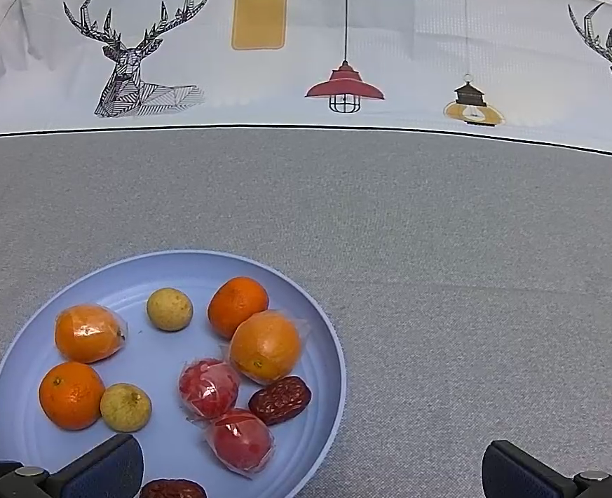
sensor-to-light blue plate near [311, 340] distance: 11.5 in
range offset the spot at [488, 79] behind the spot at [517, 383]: 10.4 in
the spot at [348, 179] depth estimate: 17.3 in
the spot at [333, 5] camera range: 21.8 in
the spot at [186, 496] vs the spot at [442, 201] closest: the spot at [186, 496]
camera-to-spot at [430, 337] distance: 12.4 in
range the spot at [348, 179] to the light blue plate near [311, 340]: 7.4 in
